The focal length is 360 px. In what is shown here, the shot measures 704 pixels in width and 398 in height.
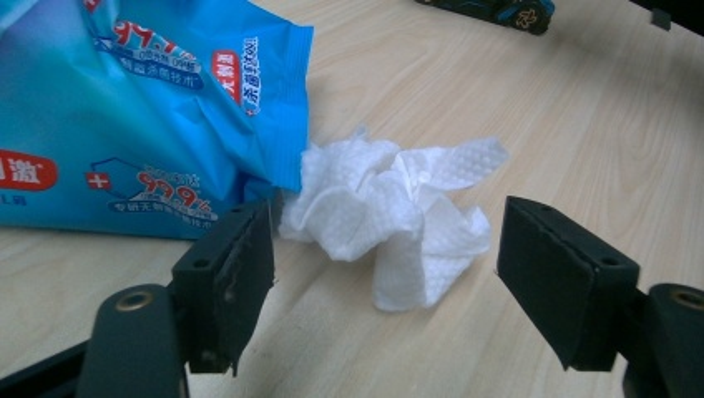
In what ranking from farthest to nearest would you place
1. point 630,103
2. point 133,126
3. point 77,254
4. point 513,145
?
point 630,103
point 513,145
point 77,254
point 133,126

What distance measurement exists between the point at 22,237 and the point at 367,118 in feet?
0.539

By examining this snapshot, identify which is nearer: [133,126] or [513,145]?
[133,126]

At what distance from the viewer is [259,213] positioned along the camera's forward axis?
0.291ft

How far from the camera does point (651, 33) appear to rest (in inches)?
14.82

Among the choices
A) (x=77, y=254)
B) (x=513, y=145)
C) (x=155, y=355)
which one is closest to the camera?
(x=155, y=355)

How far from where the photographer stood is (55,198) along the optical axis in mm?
123

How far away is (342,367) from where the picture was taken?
0.434 feet

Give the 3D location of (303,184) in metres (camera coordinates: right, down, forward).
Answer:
(-0.017, -0.005, 0.124)

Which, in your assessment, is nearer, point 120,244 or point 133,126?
point 133,126

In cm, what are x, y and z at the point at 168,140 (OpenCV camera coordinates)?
(-5.8, -1.9, 11.3)

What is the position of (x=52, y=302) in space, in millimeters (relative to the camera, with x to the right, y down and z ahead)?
(-104, 36, 124)

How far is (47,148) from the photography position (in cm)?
11.3

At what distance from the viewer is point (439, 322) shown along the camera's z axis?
14.9cm

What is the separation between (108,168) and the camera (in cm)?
11.6

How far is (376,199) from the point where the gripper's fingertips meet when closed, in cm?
1.4

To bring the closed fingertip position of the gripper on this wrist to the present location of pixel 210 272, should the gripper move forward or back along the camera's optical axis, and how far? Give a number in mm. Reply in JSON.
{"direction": "back", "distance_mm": 50}

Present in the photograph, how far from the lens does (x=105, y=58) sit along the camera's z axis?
0.337ft

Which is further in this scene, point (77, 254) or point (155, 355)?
point (77, 254)

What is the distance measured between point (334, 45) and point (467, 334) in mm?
196

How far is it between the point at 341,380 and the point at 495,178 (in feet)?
0.451

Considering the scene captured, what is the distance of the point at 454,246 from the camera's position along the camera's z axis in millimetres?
145

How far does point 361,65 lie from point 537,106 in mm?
128

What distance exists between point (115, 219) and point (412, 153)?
0.116 metres

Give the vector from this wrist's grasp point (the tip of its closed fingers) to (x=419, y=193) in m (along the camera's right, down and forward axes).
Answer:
(0.016, -0.010, 0.024)

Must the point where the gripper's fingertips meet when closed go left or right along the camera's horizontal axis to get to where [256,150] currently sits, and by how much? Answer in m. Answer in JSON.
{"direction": "left", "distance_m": 0.041}

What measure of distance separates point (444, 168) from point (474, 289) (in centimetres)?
5.9
